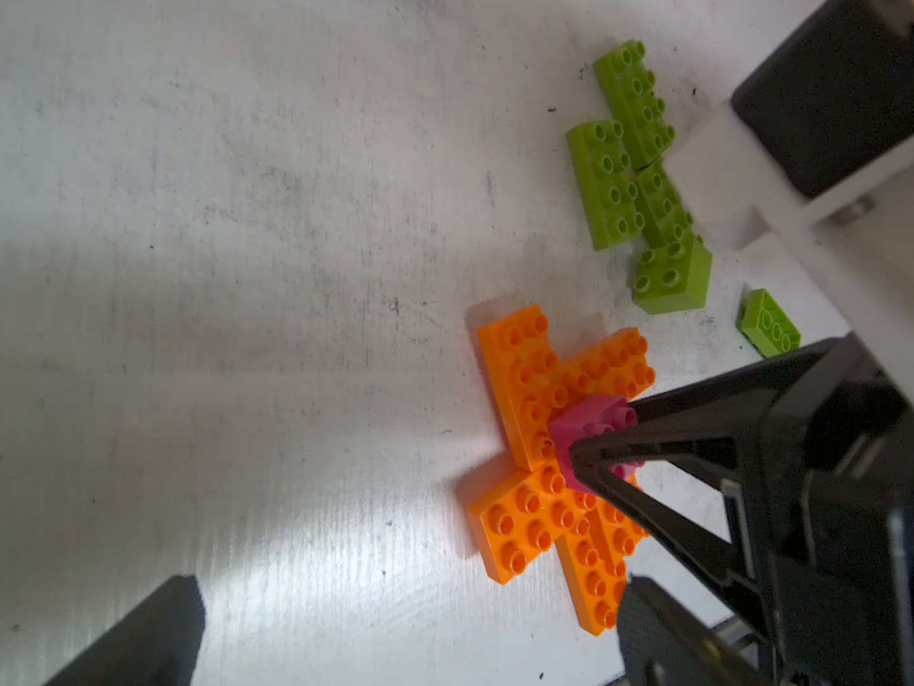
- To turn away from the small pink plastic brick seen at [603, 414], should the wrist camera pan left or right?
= left
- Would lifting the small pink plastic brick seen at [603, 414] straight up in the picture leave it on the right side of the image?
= yes
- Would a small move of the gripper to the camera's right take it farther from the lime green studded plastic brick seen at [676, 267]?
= no
